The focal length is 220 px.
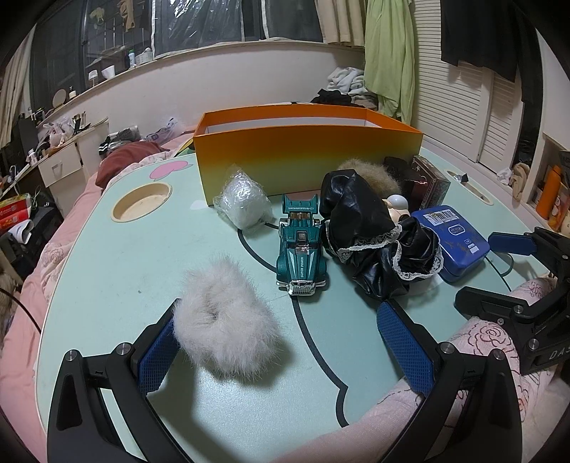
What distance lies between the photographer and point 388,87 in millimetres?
914

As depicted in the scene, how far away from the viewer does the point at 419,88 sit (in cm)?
82.4

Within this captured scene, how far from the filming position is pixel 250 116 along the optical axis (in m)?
0.247

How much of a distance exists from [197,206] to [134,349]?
0.497ft

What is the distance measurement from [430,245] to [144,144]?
43.15 inches

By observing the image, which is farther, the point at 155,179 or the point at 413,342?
the point at 155,179

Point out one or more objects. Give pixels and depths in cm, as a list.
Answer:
- table (117, 271): 13.3 cm
- orange box (306, 160): 17.2 cm
- green toy car (301, 253): 11.9 cm
- fluffy white scrunchie (224, 329): 8.0 cm

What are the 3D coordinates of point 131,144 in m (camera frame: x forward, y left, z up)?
(0.762, 0.702, 0.432)

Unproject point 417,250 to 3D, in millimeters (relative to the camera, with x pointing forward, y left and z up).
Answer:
(107, -76, -7)

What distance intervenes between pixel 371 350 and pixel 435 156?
16.31 inches

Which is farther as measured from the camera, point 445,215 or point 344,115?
point 344,115

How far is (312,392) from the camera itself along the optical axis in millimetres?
82

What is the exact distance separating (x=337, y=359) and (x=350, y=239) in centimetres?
6.2

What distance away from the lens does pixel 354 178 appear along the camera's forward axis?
118 millimetres

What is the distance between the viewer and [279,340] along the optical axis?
4.04 inches

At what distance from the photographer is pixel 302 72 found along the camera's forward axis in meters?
1.152

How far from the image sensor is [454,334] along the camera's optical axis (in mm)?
94

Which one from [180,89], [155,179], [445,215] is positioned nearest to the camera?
[445,215]
